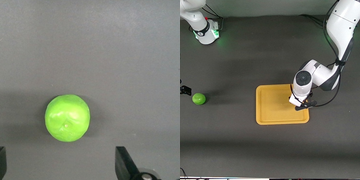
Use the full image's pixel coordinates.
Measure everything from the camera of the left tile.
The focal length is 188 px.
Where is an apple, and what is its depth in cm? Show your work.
Pixel: (68, 118)
Edges: (67, 94), (67, 141)
Apparent size = 141 - 94 = 47 px
Actual size ~ 7.9 cm
Distance = focal length * actual size / apparent size = 188 * 7.9 / 47 = 31.6 cm
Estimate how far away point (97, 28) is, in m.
0.330
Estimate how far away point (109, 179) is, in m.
0.388
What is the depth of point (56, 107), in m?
0.306
